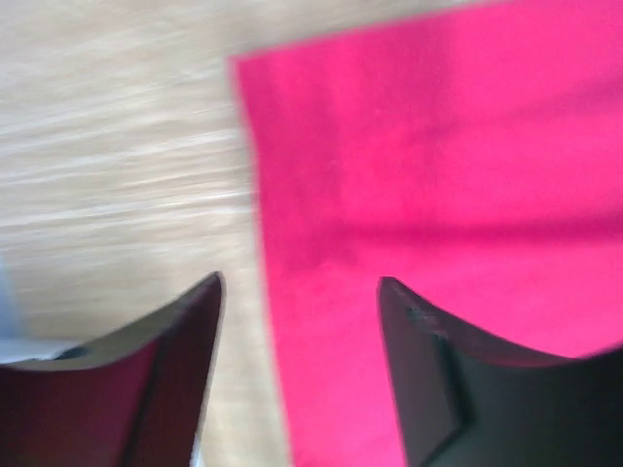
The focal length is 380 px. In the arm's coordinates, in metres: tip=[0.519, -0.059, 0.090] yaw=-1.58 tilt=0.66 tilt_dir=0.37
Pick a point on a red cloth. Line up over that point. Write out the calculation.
Red cloth: at (440, 151)
Where the gripper would land: (340, 233)
Offset right in the picture ≈ 0.051 m
Offset up in the picture ≈ 0.047 m
Picture right, in the arm's axes = (cos(yaw), sin(yaw)) = (cos(-1.58), sin(-1.58)) = (-0.009, -1.000)
Picture up, in the arm's axes = (-sin(yaw), cos(yaw)) = (1.000, -0.009)
Move = offset right * picture right + offset up * picture up = 0.051 * (-0.009, -1.000) + 0.047 * (1.000, -0.009) = (0.047, -0.051) m
New position = tip + move = (0.519, -0.059) + (0.047, -0.051) = (0.566, -0.110) m
Length of the move = sqrt(0.047^2 + (-0.051)^2) = 0.069 m
Lined up before moving (within 0.02 m)? 0.069 >= 0.02, so no
